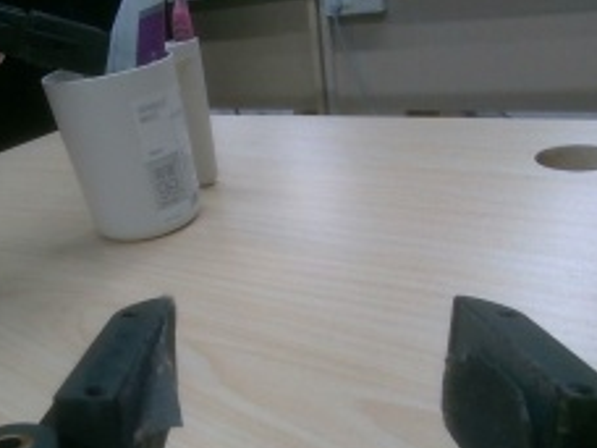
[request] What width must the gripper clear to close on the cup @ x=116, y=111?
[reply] 6.8 centimetres
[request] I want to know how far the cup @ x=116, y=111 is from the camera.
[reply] 30.4 centimetres
